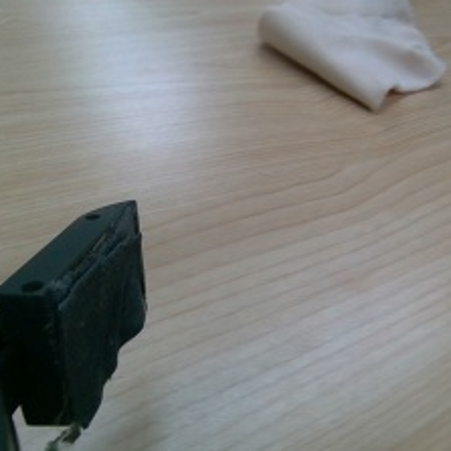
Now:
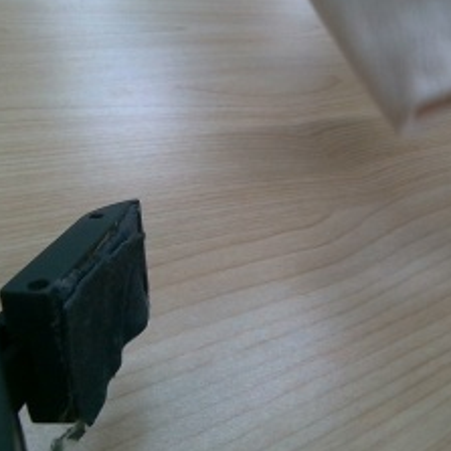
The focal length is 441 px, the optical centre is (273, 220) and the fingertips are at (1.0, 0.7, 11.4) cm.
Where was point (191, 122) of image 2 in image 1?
[209, 94]
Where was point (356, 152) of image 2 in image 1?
[365, 114]
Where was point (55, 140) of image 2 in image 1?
[88, 115]
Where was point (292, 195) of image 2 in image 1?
[304, 154]
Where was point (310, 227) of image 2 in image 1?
[321, 180]
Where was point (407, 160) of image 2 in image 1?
[414, 119]
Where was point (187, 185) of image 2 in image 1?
[208, 148]
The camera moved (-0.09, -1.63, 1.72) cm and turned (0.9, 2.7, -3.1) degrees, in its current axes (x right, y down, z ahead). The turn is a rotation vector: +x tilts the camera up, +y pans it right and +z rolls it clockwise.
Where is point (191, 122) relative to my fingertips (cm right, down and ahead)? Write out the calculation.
In image 1: (209, 94)
Lens distortion: small
Corrected for the turn = (209, 94) rotated by (-0.9, -2.7, 3.1) degrees = (195, 97)
Shift in y = 97 - 122 = -25 px
Pixels from centre = 97 - 220 = -123 px
Depth = (focal length * move down - pixels from centre * move ahead) / shift = (441 * (-1.63) - (-123) * 1.72) / (-25) = (-718.83 - (-211.56)) / (-25) = -507.27 / (-25) = 20.3 cm
Right of the camera = (x - centre x) * depth / focal length = (191 - 273) * 20.3 / 441 = -3.8 cm
Down from the camera = (y - centre y) * depth / focal length = (122 - 220) * 20.3 / 441 = -4.5 cm
From the fingertips = (right, down, depth) - fingertips = (-3.8, -4.5, 20.3) - (1.0, 0.7, 11.4) = (-4.8, -5.2, 8.9) cm
Between the fingers? no
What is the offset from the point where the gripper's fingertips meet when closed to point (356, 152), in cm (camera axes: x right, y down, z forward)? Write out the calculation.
In image 1: (365, 114)
Lens distortion: small
Corrected for the turn = (365, 114) rotated by (-0.9, -2.7, 3.1) degrees = (349, 127)
Shift in y = 127 - 152 = -25 px
Pixels from centre = 127 - 220 = -93 px
Depth = (focal length * move down - pixels from centre * move ahead) / shift = (441 * (-1.63) - (-93) * 1.72) / (-25) = (-718.83 - (-159.96)) / (-25) = -558.87 / (-25) = 22.4 cm
Right of the camera = (x - centre x) * depth / focal length = (356 - 273) * 22.4 / 441 = 4.2 cm
Down from the camera = (y - centre y) * depth / focal length = (152 - 220) * 22.4 / 441 = -3.5 cm
From the fingertips = (right, down, depth) - fingertips = (4.2, -3.5, 22.4) - (1.0, 0.7, 11.4) = (3.2, -4.2, 11.0) cm
Between the fingers? no
